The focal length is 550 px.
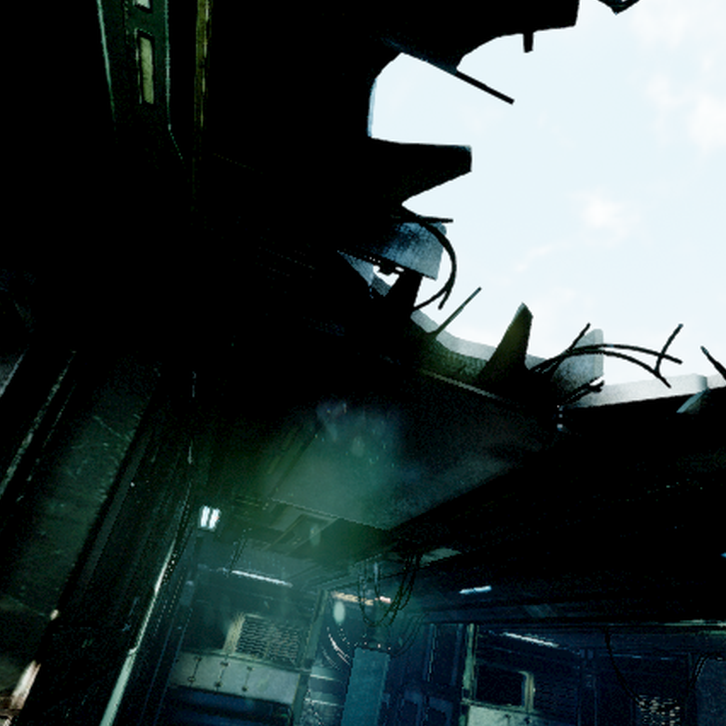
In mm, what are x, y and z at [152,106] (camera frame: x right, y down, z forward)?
(-616, -754, 1733)

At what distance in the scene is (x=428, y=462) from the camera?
13.0 ft

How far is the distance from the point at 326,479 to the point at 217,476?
3.92ft

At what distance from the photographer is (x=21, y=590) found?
1.86 metres

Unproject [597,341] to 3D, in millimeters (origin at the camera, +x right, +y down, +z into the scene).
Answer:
(1210, -103, 2717)

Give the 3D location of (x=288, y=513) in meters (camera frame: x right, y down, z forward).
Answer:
(-0.84, 1.77, 6.34)

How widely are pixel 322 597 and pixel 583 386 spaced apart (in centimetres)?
1099

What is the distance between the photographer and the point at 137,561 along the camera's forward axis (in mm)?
3480

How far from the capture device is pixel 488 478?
13.1ft

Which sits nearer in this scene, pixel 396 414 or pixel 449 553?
pixel 396 414

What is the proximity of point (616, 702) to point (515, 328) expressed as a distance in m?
13.5

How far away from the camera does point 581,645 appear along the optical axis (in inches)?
490

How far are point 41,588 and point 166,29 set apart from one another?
1.74 metres

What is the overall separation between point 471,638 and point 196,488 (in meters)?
9.60

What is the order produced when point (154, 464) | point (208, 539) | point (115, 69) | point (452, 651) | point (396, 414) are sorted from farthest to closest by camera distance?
point (452, 651), point (208, 539), point (396, 414), point (154, 464), point (115, 69)

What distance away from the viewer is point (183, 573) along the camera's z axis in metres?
11.2

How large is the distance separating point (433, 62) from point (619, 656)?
14837 millimetres

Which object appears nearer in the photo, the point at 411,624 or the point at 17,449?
the point at 17,449

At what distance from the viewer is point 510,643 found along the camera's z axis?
42.5 ft

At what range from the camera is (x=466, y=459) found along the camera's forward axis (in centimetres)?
375

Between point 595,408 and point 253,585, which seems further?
point 253,585

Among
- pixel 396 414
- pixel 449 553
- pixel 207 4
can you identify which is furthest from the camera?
pixel 449 553

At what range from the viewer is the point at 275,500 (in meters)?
5.89
